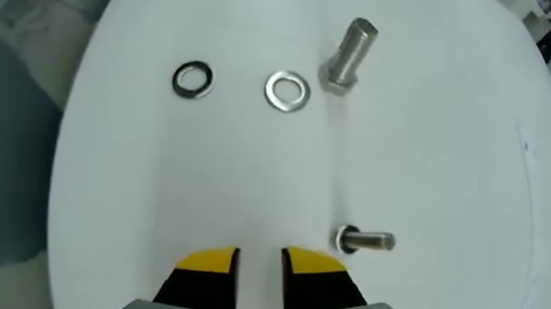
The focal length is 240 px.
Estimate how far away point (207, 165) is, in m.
0.165
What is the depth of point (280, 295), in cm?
13.8
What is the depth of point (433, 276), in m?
0.140
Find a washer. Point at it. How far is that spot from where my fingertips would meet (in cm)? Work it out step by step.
Where the fingertips would meet: at (261, 252), depth ≈ 12.5 cm
Washer: at (281, 76), depth ≈ 19.0 cm
Forward = object depth - fingertip depth = 19.0 - 12.5 = 6.5 cm
Right of the fingertips ≈ 1.8 cm
Down from the fingertips ≈ -11.4 cm
Straight-line distance = sqrt(forward^2 + right^2 + down^2) = sqrt(6.5^2 + 1.8^2 + (-11.4)^2) = 13.2 cm
